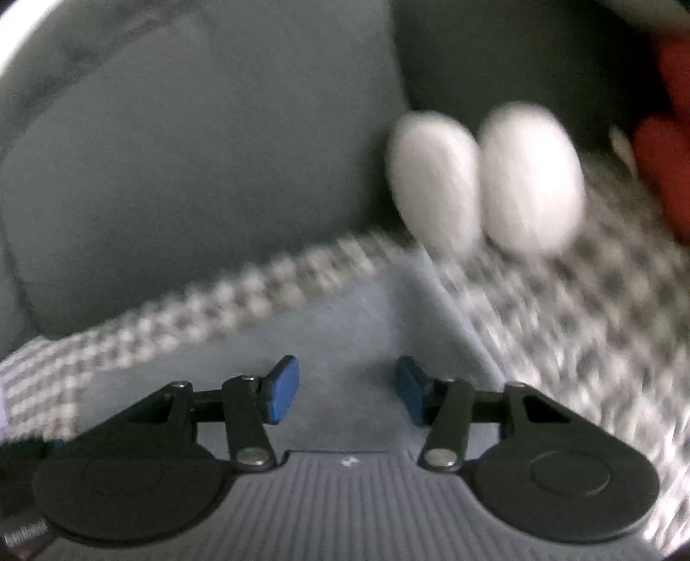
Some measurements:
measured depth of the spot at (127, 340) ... 333 mm.
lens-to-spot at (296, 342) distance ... 224 mm.
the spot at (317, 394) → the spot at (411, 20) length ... 385 mm.
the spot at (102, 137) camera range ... 246 mm.
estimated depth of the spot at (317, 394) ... 193 mm.
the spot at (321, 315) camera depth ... 234 mm.
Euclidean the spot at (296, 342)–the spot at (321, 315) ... 28 mm.
